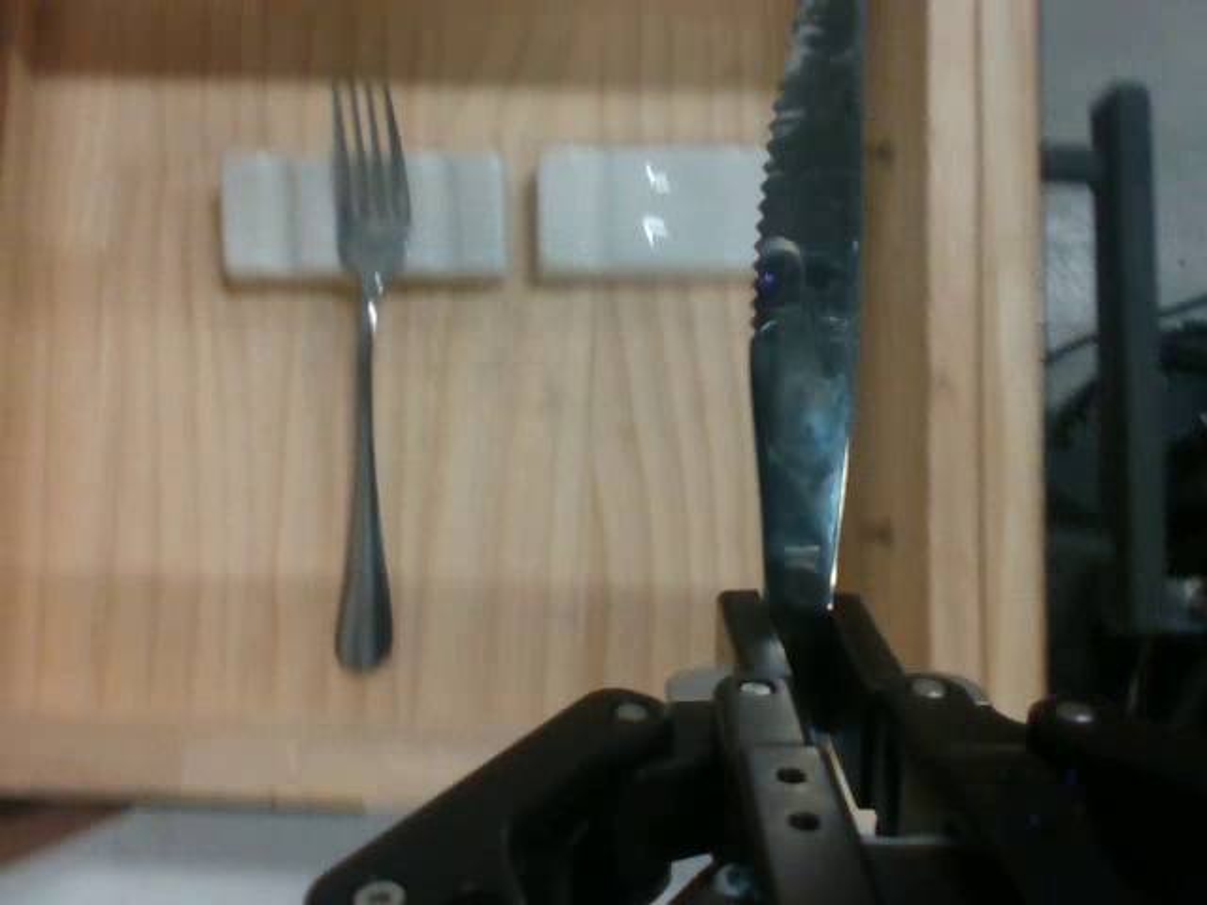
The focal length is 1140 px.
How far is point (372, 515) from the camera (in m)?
0.428
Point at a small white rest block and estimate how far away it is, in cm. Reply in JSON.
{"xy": [630, 208], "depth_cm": 42.4}
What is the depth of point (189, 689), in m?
0.423
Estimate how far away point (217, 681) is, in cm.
42.3
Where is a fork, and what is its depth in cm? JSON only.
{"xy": [370, 174], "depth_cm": 42.4}
